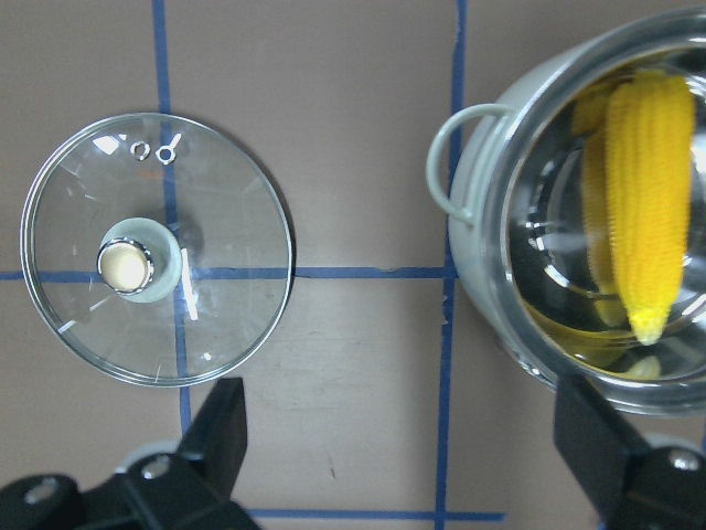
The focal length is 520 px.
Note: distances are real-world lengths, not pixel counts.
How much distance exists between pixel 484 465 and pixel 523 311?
0.229 m

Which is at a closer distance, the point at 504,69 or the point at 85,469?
the point at 504,69

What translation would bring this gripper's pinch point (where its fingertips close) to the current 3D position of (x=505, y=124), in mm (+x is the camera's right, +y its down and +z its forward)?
(72, -119, 141)

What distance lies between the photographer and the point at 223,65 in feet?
1.359

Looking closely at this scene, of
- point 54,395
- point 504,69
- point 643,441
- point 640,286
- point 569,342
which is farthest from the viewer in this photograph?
point 54,395

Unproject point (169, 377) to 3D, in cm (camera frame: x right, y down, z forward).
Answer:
(-17.5, 10.3, 46.8)

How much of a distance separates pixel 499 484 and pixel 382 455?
111 mm

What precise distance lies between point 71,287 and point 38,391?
0.354 ft

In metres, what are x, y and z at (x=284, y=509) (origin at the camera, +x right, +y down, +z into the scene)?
(-0.074, 0.234, 0.490)

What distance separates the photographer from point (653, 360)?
354mm

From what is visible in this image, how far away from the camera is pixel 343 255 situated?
440 millimetres

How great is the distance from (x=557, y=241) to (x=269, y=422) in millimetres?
296

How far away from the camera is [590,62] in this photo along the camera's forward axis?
0.914 feet

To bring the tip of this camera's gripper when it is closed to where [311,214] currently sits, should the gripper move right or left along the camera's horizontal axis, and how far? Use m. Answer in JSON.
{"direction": "left", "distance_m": 0.054}

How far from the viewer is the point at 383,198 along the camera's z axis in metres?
0.430

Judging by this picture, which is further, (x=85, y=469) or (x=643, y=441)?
(x=85, y=469)

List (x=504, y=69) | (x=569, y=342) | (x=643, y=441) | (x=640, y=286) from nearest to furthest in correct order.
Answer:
(x=643, y=441)
(x=640, y=286)
(x=569, y=342)
(x=504, y=69)

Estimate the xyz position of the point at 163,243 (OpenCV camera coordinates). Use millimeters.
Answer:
(-157, -15, 408)

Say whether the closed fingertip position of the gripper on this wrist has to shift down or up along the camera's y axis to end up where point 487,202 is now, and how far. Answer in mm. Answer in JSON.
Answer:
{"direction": "up", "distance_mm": 74}

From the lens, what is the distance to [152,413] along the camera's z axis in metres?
0.475

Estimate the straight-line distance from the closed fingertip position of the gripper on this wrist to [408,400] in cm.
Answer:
31.7

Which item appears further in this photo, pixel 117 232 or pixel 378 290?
pixel 378 290

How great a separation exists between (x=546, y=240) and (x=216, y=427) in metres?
0.343

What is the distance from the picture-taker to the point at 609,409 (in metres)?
0.122

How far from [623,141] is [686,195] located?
5.4 centimetres

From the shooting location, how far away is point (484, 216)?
0.300 m

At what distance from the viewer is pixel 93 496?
0.099 meters
